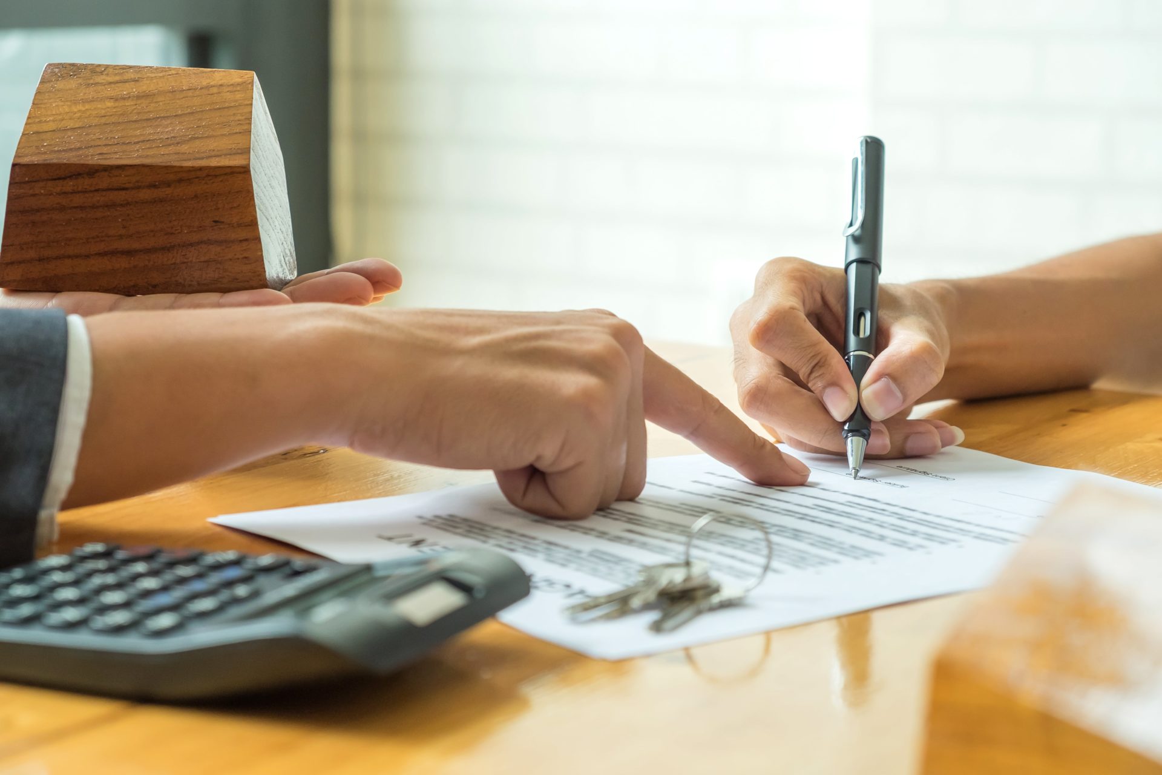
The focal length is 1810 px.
Question: How long is the pen clip near 857,192, measured along its longest visible side (millimetres)?
Answer: Roughly 43 mm

Question: How long is the white shirt cuff near 66,427, measured along its longest visible side (millimetres)?
Answer: Roughly 70 mm

Question: How long is the black pen near 862,286, measured along its longest visible side (millimetres)?
Answer: Roughly 147 mm

Question: Before I do anything, I need to know how wide the black pen near 862,286 is. In millimetres, please.
Answer: Roughly 13 mm

Question: From the camera, how far is the white shirt cuff near 66,427 (millimetres)?
Answer: Roughly 552 mm

